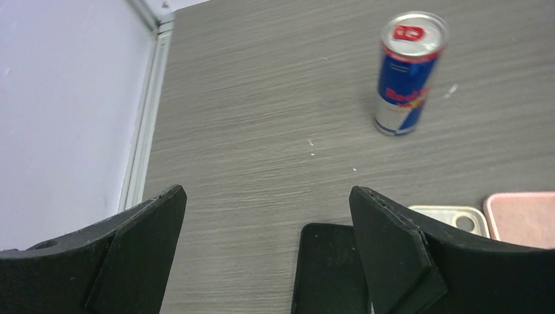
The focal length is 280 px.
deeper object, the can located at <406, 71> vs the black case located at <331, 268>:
The black case
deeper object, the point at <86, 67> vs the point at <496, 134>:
The point at <86, 67>
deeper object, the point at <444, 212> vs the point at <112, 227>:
The point at <444, 212>
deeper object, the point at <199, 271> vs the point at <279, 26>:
The point at <279, 26>
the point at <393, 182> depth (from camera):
32.0 centimetres
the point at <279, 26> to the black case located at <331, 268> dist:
39.6 centimetres
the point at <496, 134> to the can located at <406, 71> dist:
15.8 centimetres
